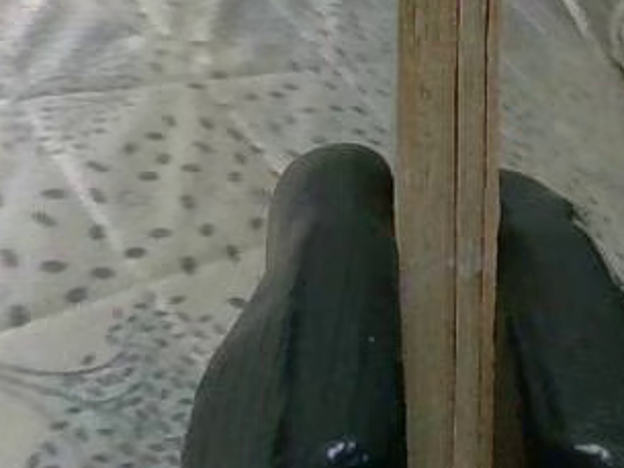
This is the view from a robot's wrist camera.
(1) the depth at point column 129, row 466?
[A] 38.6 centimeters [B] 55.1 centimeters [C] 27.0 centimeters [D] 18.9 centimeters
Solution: C
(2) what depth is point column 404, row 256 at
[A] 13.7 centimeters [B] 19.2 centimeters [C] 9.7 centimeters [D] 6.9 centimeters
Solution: D
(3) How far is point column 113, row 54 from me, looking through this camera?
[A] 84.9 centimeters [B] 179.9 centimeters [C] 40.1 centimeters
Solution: C
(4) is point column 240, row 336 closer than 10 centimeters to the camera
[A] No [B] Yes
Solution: B
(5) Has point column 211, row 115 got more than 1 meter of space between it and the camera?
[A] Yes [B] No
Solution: B
